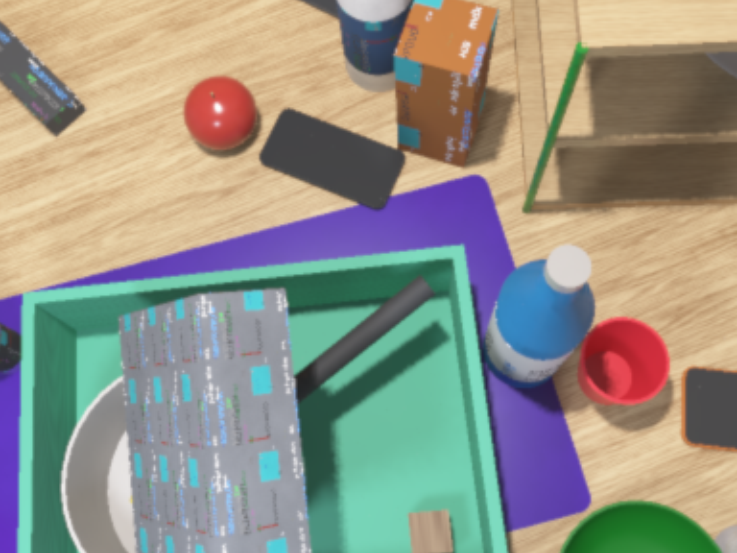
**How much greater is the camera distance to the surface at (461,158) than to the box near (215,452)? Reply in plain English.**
323 millimetres.

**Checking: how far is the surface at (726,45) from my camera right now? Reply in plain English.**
I'd estimate 660 millimetres.

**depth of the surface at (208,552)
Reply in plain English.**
Approximately 670 millimetres.

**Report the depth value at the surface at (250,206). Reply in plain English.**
Approximately 1005 millimetres.

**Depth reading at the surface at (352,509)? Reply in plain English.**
918 millimetres or so.

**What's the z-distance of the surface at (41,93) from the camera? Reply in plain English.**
The camera is 1011 millimetres from the surface at (41,93).

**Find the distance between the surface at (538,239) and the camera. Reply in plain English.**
I'd estimate 983 millimetres.

